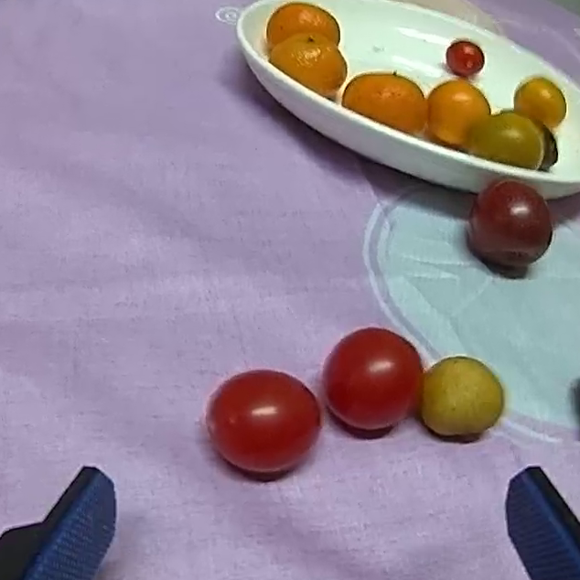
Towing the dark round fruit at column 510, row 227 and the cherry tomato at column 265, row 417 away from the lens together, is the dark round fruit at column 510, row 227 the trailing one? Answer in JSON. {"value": "no"}
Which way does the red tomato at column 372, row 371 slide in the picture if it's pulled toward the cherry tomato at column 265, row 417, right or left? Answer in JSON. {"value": "left"}
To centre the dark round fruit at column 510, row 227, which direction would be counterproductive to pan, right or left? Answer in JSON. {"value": "left"}
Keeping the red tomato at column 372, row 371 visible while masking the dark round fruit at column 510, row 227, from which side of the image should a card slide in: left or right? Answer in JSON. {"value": "right"}
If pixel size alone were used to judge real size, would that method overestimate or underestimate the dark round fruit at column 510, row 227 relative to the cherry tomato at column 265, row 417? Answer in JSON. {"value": "underestimate"}
